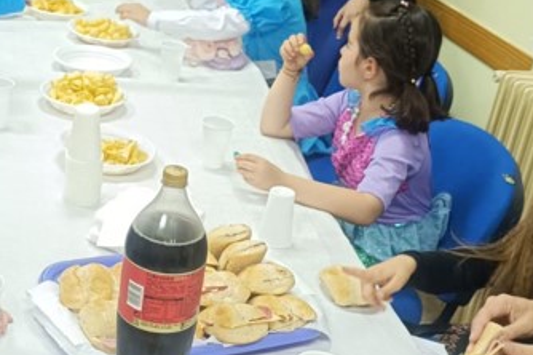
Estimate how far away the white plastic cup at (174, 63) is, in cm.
252.0
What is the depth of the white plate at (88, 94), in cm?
218.0
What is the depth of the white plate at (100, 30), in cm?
269.1
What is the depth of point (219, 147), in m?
1.98
